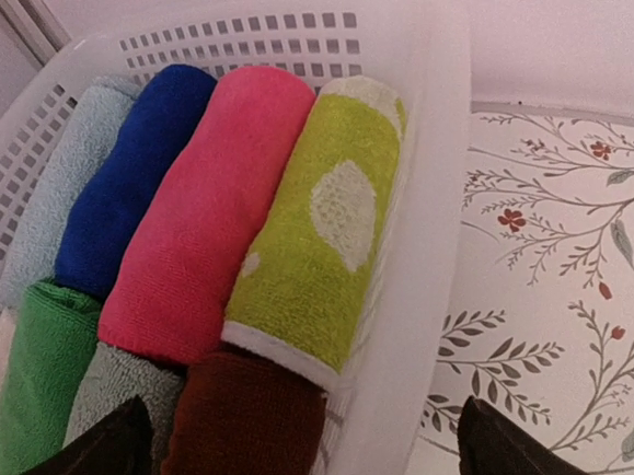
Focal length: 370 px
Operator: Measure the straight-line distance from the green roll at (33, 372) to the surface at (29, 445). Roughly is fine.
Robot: roughly 3 centimeters
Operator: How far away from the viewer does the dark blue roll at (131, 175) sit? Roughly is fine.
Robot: roughly 17 centimeters
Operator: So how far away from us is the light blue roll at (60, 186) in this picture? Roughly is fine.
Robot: roughly 18 centimeters
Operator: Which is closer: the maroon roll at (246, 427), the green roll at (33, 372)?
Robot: the maroon roll
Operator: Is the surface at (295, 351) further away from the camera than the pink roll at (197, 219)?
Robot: no
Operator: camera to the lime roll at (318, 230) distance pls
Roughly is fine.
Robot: roughly 13 centimeters
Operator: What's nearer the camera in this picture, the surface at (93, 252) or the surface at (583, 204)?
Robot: the surface at (93, 252)
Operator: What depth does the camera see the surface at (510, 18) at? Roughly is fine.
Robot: roughly 18 centimeters
